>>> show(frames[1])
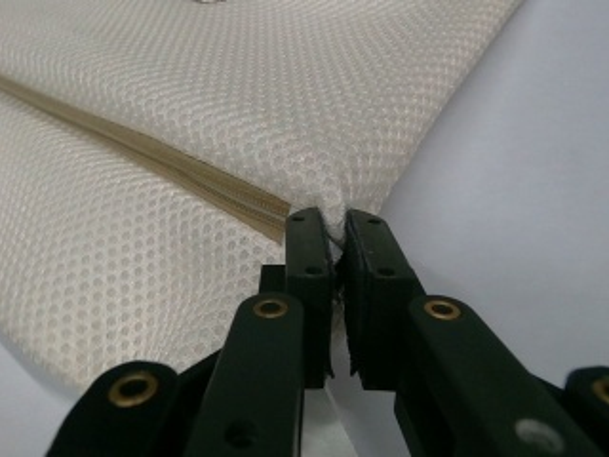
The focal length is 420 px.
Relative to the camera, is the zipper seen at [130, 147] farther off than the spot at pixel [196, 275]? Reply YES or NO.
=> YES
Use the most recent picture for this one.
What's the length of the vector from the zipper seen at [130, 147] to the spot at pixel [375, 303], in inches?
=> 4.6 inches
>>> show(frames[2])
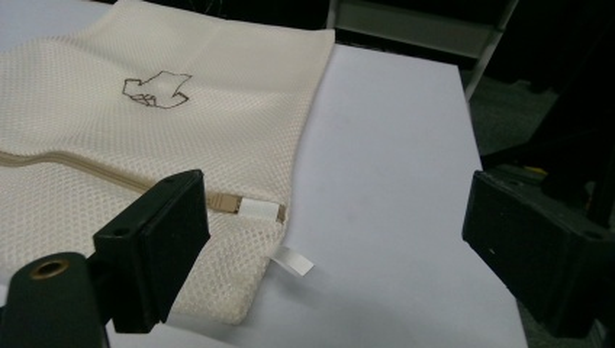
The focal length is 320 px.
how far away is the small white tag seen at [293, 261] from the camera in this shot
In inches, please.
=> 7.4 inches
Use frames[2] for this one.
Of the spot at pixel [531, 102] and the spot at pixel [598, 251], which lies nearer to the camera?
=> The spot at pixel [598, 251]
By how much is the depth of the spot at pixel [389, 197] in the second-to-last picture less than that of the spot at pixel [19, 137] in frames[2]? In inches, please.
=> 3.6 inches
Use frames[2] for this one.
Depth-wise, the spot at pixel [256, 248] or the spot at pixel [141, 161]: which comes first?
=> The spot at pixel [256, 248]
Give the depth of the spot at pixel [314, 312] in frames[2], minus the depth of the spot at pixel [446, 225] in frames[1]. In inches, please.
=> 1.2 inches
